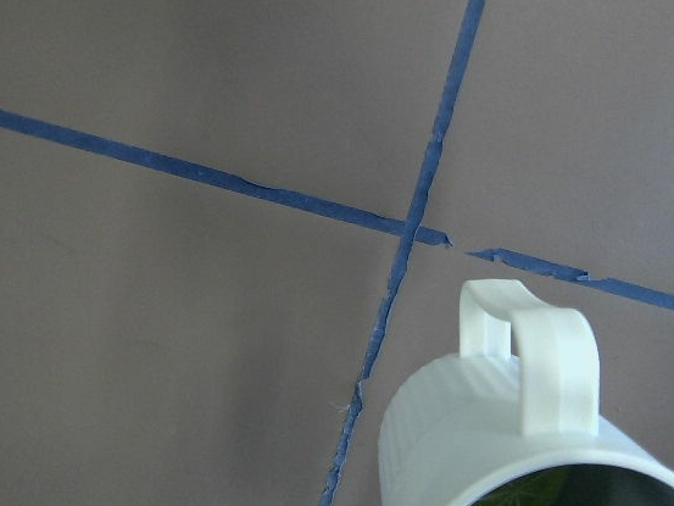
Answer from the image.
Assess if the spot at pixel 550,84 is at a larger distance from the camera than the cup seen at 478,451.
Yes.

Taking depth into account, what's the distance between the cup seen at 478,451 and the spot at pixel 115,189?
Around 281 millimetres, point to point.

The spot at pixel 673,48 — depth?
About 346 millimetres.

Let me know the depth of the spot at pixel 100,444.
Maybe 375 millimetres.

how far away is the spot at pixel 12,366 from the camera in this shot
Close to 362 millimetres.

If you stretched a string from the spot at pixel 27,445 straight to the spot at pixel 673,48, how long would it be?
Estimated: 482 millimetres.

Guess how far the spot at pixel 411,35 is from the lens.
Roughly 337 millimetres from the viewpoint.

